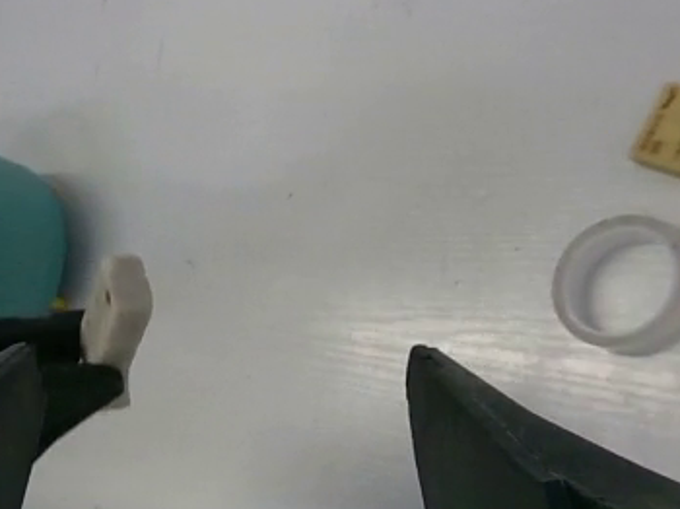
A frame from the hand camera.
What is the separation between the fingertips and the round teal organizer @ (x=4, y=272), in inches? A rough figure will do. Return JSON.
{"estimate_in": 14}
